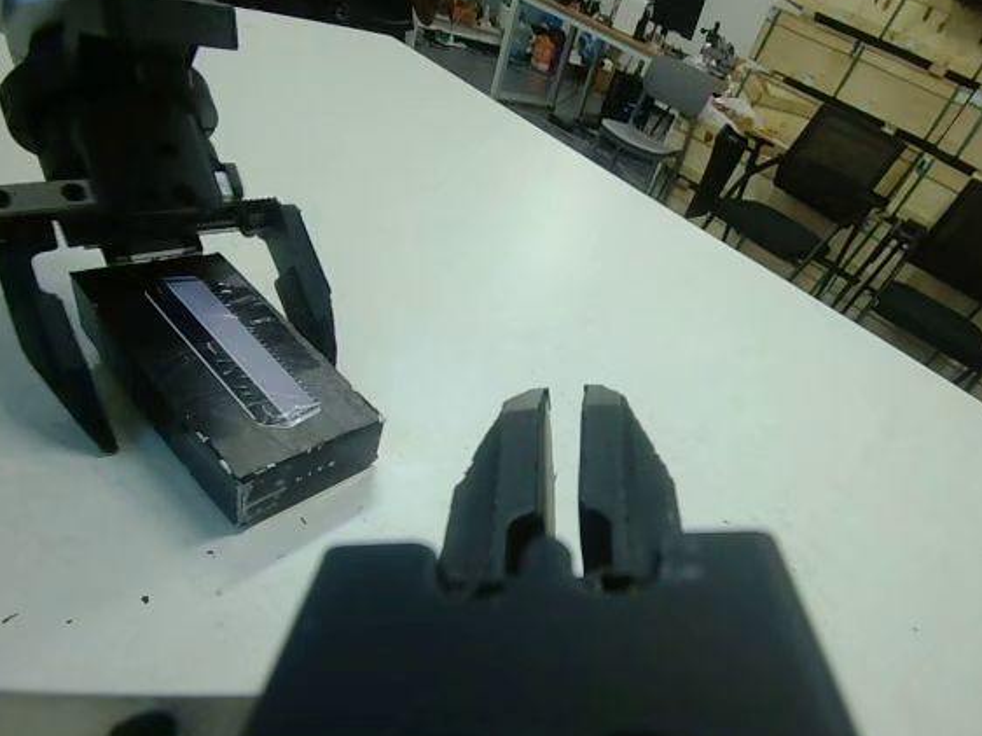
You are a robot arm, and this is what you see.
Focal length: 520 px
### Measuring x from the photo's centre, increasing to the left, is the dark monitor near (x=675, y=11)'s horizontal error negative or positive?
negative

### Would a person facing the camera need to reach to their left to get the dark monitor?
yes

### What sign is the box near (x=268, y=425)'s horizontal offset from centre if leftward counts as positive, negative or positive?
positive

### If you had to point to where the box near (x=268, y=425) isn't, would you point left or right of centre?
right

